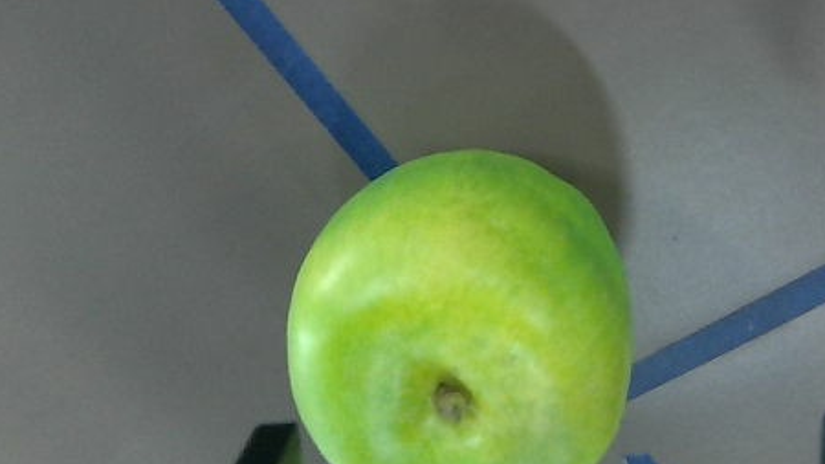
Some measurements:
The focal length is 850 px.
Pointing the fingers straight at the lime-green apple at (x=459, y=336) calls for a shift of 2 centimeters to the left and 2 centimeters up.
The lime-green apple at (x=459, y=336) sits 17 centimeters from the camera.
